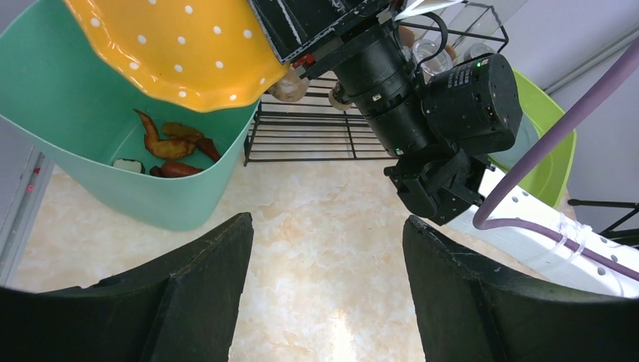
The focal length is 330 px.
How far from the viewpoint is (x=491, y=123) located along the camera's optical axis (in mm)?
236

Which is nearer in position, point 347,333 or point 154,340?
point 154,340

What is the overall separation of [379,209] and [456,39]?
12.85 inches

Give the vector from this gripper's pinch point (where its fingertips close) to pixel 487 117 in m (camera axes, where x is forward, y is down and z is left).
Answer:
(0.085, -0.065, -0.117)

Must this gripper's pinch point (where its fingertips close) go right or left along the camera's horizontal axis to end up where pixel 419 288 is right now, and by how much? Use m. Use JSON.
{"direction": "right", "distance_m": 0.036}

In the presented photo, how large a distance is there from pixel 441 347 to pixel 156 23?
306 mm

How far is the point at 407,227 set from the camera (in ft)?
0.47

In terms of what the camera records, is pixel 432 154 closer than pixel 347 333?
Yes

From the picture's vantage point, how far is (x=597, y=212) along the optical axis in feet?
2.60

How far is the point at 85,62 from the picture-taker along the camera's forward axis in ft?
1.23

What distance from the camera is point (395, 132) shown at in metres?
0.29

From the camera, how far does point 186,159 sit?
21.17 inches

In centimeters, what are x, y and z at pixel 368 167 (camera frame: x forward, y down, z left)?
(66.1, -2.8, -8.9)

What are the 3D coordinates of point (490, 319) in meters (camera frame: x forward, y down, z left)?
(0.069, 0.030, -0.036)

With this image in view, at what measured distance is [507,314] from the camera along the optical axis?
0.207 ft

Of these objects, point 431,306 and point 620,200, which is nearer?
point 431,306

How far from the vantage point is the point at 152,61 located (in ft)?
0.95

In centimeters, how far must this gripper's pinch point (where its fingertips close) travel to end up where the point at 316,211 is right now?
44.1

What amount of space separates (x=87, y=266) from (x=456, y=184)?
485mm

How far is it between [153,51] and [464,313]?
0.31 meters

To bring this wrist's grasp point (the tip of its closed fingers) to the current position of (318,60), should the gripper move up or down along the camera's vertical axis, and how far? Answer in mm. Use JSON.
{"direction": "up", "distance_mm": 114}

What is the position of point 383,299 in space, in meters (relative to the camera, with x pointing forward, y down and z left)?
(0.570, 0.207, -0.104)

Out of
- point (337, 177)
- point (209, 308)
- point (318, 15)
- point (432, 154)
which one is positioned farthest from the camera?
point (337, 177)

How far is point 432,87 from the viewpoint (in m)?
0.26

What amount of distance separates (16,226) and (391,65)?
534 mm

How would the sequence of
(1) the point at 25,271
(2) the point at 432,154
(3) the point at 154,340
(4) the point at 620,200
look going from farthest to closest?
(4) the point at 620,200 > (1) the point at 25,271 > (2) the point at 432,154 > (3) the point at 154,340

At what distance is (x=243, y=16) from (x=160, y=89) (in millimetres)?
107
